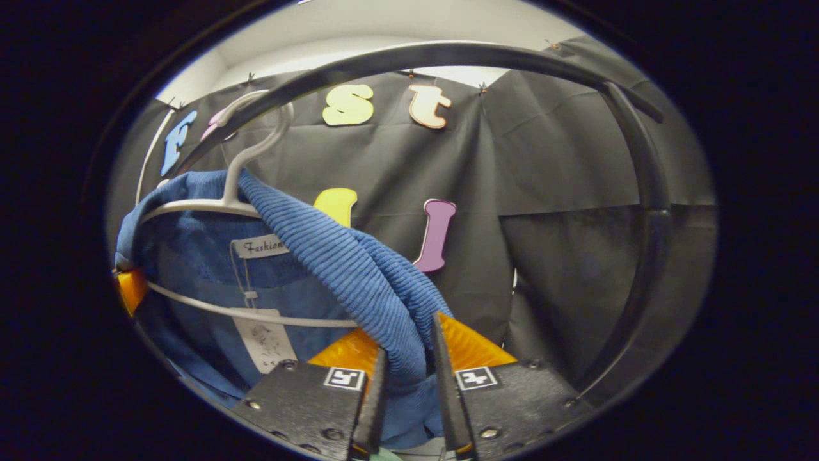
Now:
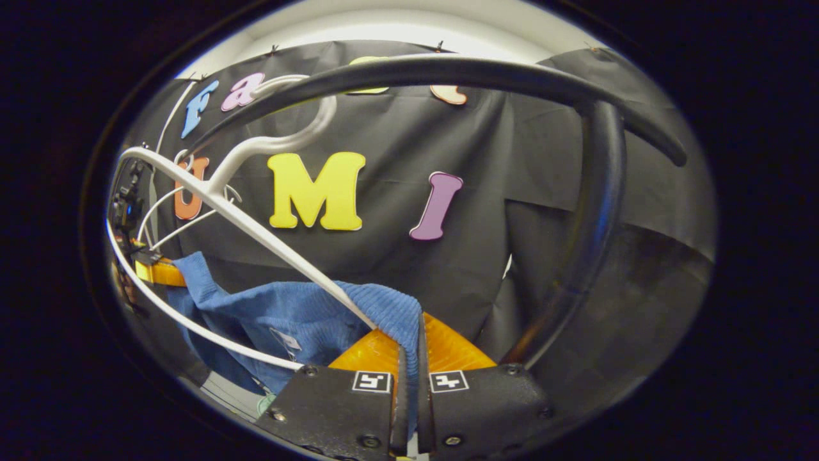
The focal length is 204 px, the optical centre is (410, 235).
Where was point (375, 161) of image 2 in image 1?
[367, 195]
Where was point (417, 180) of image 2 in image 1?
[411, 211]
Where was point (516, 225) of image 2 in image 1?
[515, 239]
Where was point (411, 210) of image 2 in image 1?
[410, 243]
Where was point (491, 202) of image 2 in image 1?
[485, 222]
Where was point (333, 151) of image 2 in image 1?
[323, 188]
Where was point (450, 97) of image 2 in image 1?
[430, 122]
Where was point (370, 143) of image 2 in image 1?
[359, 176]
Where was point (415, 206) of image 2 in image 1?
[413, 238]
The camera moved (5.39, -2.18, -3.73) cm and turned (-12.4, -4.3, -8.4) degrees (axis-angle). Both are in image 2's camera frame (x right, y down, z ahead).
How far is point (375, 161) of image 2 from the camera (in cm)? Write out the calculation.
In image 1: (367, 195)
Lens distortion: too large to triangulate
Depth by eye ~ 65.5 cm
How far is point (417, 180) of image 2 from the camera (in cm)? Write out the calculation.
In image 1: (411, 211)
Lens distortion: too large to triangulate
Depth by eye ~ 69.2 cm
